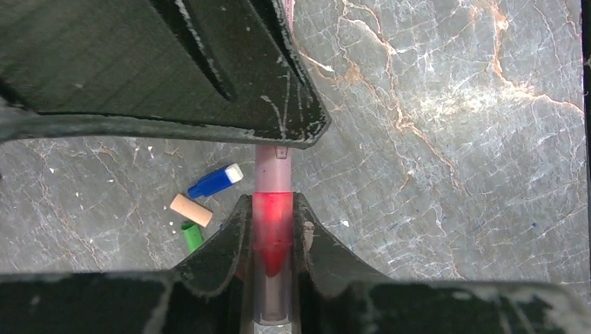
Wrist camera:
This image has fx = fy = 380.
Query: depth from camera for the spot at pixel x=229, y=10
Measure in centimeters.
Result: Estimated at 8.3 centimeters.
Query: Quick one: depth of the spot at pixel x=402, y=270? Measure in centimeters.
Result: About 28.5 centimeters.
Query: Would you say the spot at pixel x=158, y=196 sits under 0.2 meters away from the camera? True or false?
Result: False.
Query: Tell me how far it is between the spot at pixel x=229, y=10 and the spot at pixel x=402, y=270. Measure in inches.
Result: roughly 9.8 inches
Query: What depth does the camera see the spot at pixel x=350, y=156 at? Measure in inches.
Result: 10.2 inches.
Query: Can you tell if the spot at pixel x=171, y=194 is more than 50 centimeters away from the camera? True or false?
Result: False.
